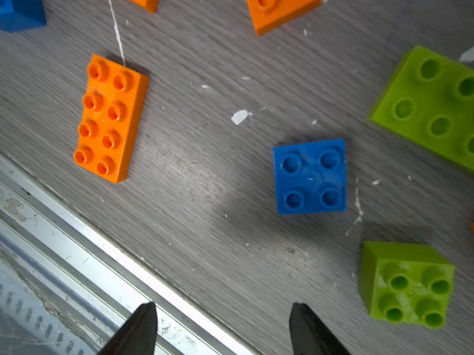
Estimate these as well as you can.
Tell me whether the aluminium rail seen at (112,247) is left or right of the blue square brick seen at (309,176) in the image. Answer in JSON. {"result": "left"}
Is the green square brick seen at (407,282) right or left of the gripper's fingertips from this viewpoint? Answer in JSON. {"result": "right"}
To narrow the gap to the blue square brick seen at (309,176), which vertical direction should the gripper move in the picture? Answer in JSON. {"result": "up"}
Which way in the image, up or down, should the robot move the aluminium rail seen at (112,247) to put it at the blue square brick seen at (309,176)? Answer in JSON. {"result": "up"}
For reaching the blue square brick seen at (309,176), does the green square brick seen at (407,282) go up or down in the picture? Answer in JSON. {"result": "up"}
